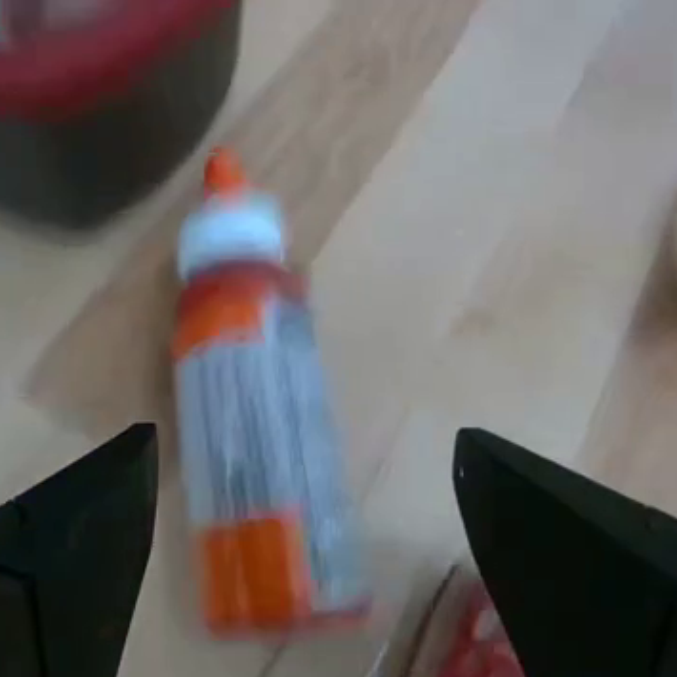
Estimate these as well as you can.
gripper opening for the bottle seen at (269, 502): 3.4 cm
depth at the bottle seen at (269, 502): 12.3 cm
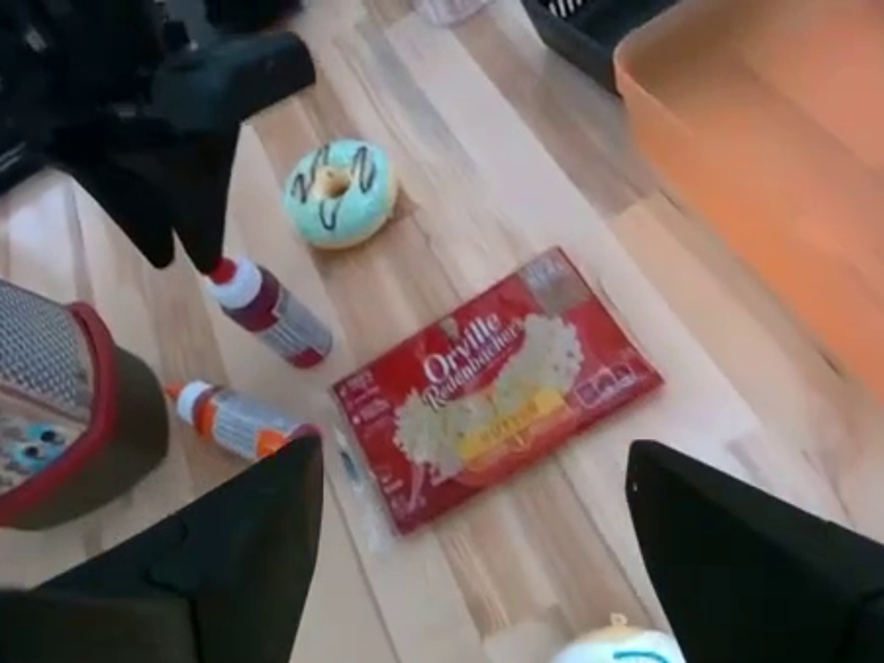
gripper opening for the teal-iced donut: 7.7 cm
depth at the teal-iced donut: 44.2 cm
